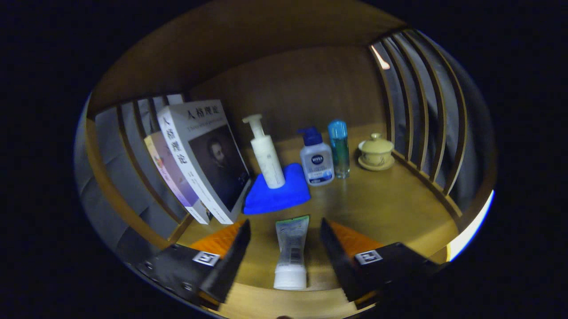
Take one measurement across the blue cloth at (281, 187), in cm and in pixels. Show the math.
Real span ≈ 13.1 cm
Endpoints: (245, 199), (305, 180)
Span in pixels = √((305 - 245)² + (199 - 180)²) = 63 px
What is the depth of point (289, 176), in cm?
33.5
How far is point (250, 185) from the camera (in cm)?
35.2
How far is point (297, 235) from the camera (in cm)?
18.6
